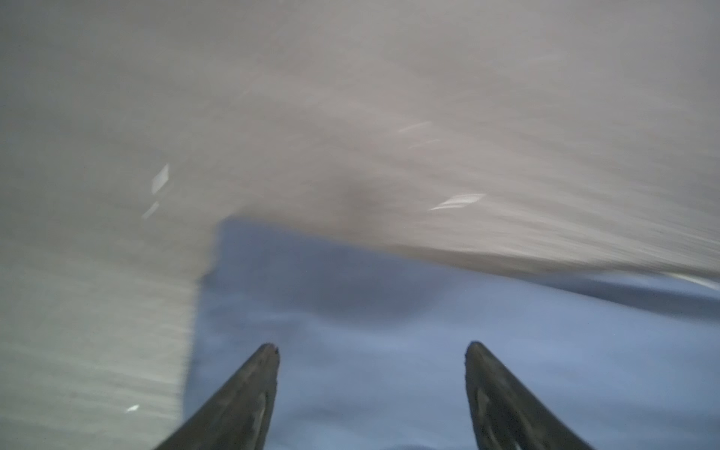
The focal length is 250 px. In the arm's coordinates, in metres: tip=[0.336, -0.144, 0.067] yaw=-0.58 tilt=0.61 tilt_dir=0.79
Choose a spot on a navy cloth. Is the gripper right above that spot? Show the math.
Navy cloth: at (371, 321)
Where the gripper would land: (350, 321)
Gap right in the image: about 0.013 m
Gap up in the image: about 0.000 m
Image right, in the arm's axes = (cos(yaw), sin(yaw)) = (cos(-0.58), sin(-0.58)) = (0.836, -0.548)
Image up, in the arm's axes = (-sin(yaw), cos(yaw)) = (0.548, 0.836)
Move = gap right * image right + gap up * image up = 0.013 * (0.836, -0.548) + 0.000 * (0.548, 0.836) = (0.011, -0.007) m
New position = tip + move = (0.336, -0.144) + (0.011, -0.007) = (0.347, -0.151) m
Length of the move = sqrt(0.011^2 + (-0.007)^2) = 0.013 m
Lined up (within 0.02 m)? 0.013 < 0.02, so yes
